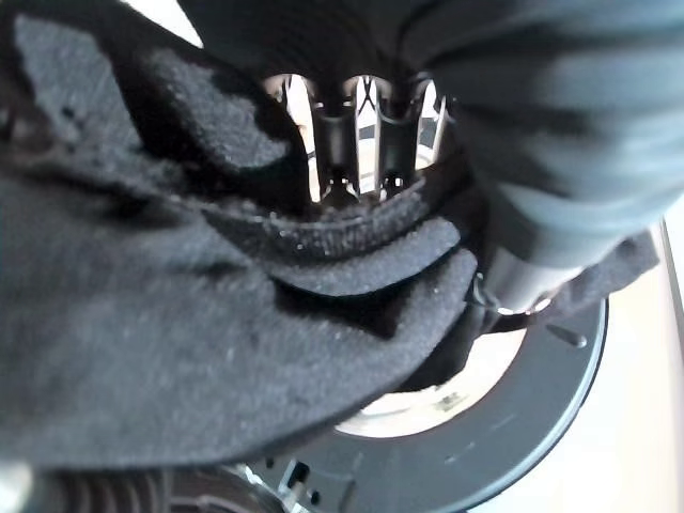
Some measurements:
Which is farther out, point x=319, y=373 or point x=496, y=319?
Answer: point x=496, y=319
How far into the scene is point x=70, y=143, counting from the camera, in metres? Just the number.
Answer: 0.061
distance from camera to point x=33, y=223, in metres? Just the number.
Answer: 0.058
